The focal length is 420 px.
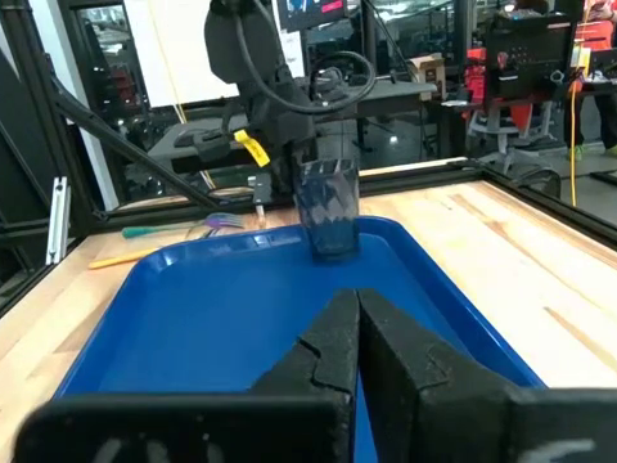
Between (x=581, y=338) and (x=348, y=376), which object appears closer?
(x=348, y=376)

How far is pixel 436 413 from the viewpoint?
0.052 metres

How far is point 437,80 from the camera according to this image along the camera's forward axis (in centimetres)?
261.4

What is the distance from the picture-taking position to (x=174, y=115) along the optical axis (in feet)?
10.317

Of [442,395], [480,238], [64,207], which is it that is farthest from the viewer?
[64,207]

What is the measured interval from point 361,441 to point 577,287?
0.946 ft

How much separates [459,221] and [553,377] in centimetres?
32.3

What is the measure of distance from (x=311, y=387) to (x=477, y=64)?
264.3 cm

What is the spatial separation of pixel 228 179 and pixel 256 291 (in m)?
0.508

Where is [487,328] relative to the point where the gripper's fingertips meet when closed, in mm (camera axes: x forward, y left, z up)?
(214, -128, -58)

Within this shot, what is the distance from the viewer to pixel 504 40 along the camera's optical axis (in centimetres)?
206.8

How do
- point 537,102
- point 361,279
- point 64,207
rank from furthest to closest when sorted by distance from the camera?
point 537,102
point 64,207
point 361,279

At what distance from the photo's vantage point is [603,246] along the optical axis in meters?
0.487

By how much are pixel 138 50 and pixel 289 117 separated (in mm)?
2993

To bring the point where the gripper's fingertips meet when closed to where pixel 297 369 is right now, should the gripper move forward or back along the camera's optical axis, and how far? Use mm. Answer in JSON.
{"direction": "back", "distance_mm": 46}

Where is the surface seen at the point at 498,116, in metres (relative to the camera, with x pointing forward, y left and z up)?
(2.389, -1.112, 0.675)

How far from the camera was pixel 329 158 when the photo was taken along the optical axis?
0.486m

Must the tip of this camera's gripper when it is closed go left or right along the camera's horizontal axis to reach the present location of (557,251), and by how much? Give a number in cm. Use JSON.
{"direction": "right", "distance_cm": 28.6}

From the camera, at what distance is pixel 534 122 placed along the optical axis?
2644mm

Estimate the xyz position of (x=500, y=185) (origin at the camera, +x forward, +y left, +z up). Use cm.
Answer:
(73.0, -34.4, 8.2)

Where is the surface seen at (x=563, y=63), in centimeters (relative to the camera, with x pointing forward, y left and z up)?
(217.4, -137.5, 90.4)

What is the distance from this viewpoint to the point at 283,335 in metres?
0.403

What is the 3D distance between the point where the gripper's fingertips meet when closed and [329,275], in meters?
0.393

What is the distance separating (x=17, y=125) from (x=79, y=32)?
1.014 m

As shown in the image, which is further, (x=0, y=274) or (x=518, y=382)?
(x=0, y=274)

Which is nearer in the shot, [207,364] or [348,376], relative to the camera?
[348,376]

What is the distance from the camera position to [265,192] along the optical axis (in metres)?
0.763
